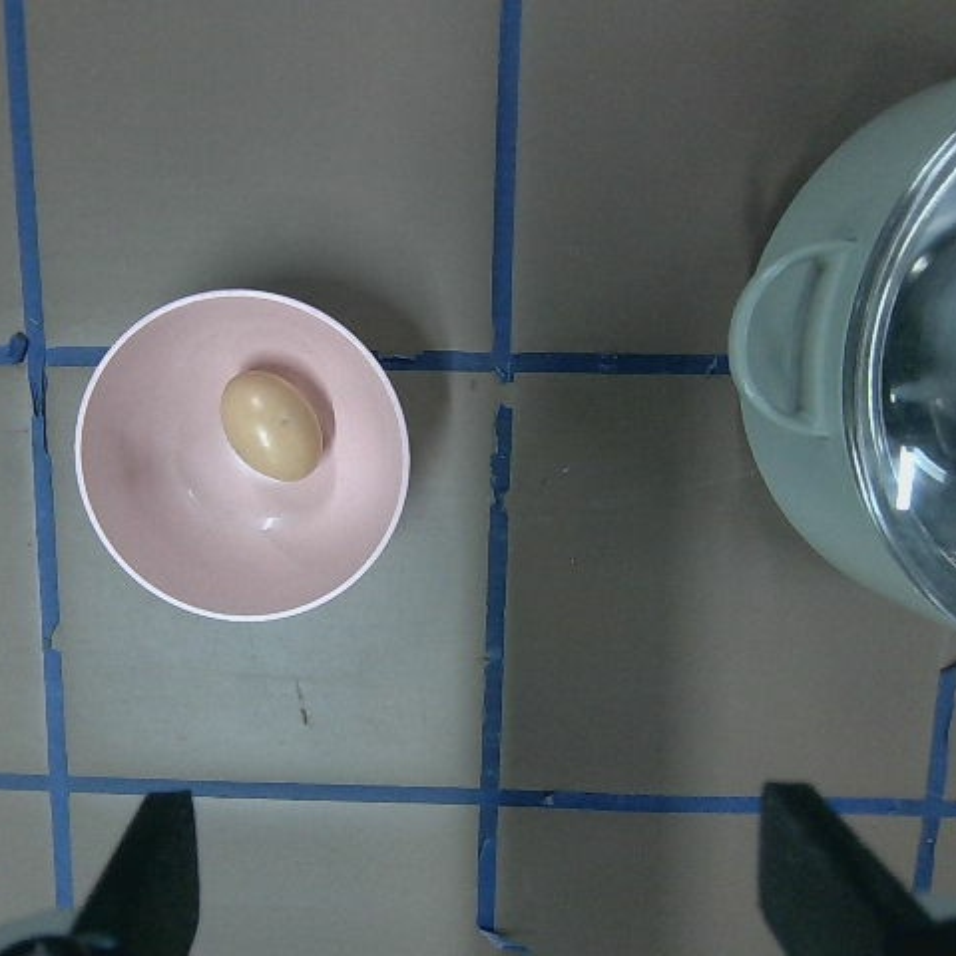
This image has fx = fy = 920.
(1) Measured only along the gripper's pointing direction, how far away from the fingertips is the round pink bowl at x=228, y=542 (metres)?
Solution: 0.310
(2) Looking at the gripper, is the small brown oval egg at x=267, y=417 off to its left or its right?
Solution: left
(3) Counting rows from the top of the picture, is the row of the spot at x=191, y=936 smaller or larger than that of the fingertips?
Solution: larger
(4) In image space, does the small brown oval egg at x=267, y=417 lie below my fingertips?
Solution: no
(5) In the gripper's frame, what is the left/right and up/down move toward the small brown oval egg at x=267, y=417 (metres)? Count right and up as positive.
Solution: -0.075, 0.058
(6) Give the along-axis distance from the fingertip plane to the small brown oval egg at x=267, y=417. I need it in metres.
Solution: 0.284
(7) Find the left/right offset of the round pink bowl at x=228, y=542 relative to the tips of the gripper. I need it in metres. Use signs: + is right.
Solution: -0.100
